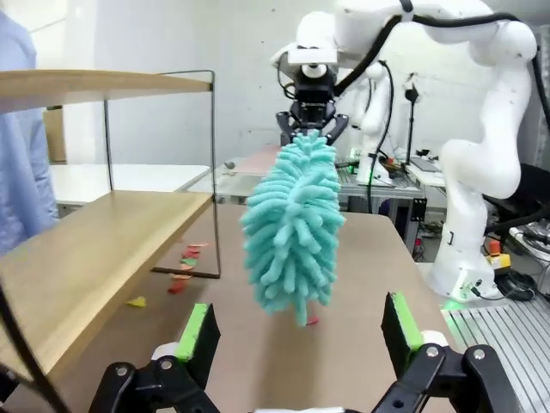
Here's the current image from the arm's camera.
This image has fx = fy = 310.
<question>Looking at this photo, what's the depth of the duster at pixel 295,220 in centimeters?</question>
<answer>19.1 centimeters</answer>
<question>How far does the spot at pixel 54,144 lie from the point of view of this shot in centimeters?</question>
<answer>179.4 centimeters</answer>
<question>does the camera sit more than 81 centimeters from the spot at pixel 502,120</question>
<answer>no</answer>
<question>Using depth, how far is the duster at pixel 295,220 from the spot at pixel 266,56 in centimeters?</question>
<answer>324.3 centimeters</answer>
